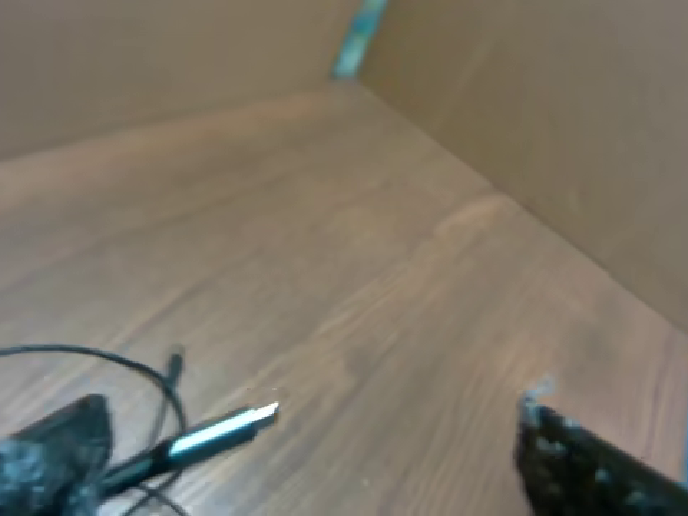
Operator: Which lies at a shorter distance from the camera: the surface at (222, 244) or the cardboard wall at (578, 131)?
Robot: surface at (222, 244)
Operator: Quick check: how far is the surface at (214, 406) from the cardboard wall at (578, 131) in millimeters?
Robot: 710
Operator: Which lies at a shorter distance from the camera: the surface at (555, 436) or the surface at (95, 135)?
Robot: surface at (555, 436)
Operator: Which object has the greater depth, the surface at (685, 50) or the surface at (412, 128)?
Robot: surface at (412, 128)
Operator: Looking at this photo, what's the depth of the surface at (214, 406) in millimeters?
Robot: 418
